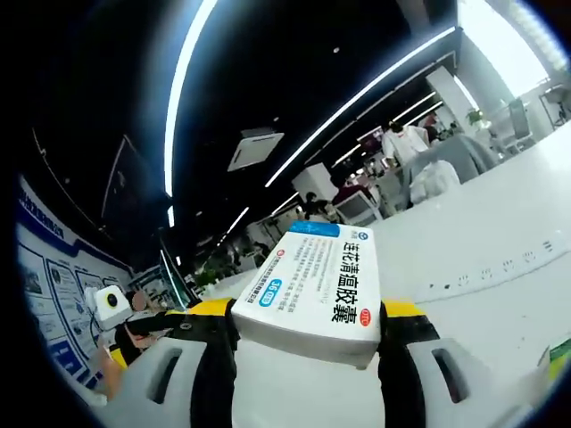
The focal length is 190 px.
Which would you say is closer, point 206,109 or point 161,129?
point 161,129

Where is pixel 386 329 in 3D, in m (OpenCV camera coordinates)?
(0.037, 0.051, 0.069)

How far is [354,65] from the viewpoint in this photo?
244.2cm

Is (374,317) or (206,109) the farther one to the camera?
(206,109)

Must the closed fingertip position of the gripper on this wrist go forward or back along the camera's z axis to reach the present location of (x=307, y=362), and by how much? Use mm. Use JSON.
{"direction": "forward", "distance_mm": 134}

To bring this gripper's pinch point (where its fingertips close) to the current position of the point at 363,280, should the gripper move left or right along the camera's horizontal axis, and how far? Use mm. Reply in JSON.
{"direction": "right", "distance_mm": 26}

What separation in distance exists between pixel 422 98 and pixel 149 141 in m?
6.674

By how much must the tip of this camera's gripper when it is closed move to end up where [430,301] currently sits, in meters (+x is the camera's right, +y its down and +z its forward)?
(0.192, 0.081, 0.105)

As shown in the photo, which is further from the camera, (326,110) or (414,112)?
(414,112)

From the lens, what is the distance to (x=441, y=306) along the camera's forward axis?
0.207 metres

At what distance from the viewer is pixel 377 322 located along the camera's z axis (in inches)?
3.20

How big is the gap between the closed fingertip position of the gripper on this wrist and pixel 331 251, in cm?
3.3

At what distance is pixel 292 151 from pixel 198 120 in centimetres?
260.9

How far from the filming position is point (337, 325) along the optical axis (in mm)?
82

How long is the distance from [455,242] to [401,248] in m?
0.186

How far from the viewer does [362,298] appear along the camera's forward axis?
0.098 meters

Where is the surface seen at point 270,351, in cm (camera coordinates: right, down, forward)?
(-7.5, 30.3, 34.4)

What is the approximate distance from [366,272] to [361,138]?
317.4 centimetres

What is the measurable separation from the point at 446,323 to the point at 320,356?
0.214 m

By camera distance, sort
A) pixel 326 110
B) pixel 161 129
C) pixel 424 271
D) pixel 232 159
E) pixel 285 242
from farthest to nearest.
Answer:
pixel 326 110 → pixel 232 159 → pixel 161 129 → pixel 424 271 → pixel 285 242

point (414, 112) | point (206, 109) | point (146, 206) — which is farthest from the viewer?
point (414, 112)

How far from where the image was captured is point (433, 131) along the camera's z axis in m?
1.663

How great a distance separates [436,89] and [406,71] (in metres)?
1.352

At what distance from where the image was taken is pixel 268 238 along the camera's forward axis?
17.931 feet

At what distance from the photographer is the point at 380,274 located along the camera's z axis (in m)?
0.435

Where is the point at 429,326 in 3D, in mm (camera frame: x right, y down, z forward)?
(58, 51, 63)

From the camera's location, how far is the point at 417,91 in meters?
4.166
